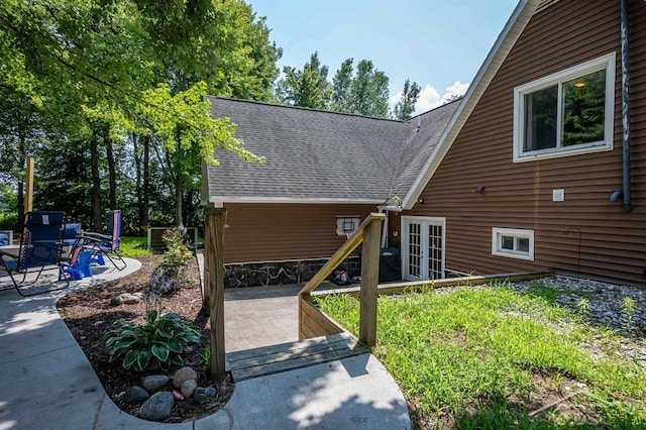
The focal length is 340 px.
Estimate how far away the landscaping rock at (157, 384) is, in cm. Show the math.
Edges: (142, 382), (169, 382)
Real size ≈ 20.5 cm
Size in the image = 169 − 142 = 27 px
Distance from the camera = focal length × real size ÷ size in the image = 340 × 20.5 ÷ 27 = 258.1 cm
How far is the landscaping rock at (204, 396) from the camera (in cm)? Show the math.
Edges: (193, 395), (215, 395)
Real size ≈ 15.7 cm
Size in the image = 215 − 193 = 22 px
Distance from the camera = focal length × real size ÷ size in the image = 340 × 15.7 ÷ 22 = 242.6 cm
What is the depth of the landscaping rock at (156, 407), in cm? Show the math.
Edges: (139, 408), (173, 408)
Real size ≈ 22.0 cm
Size in the image = 173 − 139 = 34 px
Distance from the camera = focal length × real size ÷ size in the image = 340 × 22.0 ÷ 34 = 220.0 cm
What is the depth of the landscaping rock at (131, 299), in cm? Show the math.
Edges: (119, 296), (141, 296)
Real size ≈ 32.8 cm
Size in the image = 141 − 119 = 22 px
Distance from the camera = focal length × real size ÷ size in the image = 340 × 32.8 ÷ 22 = 506.9 cm
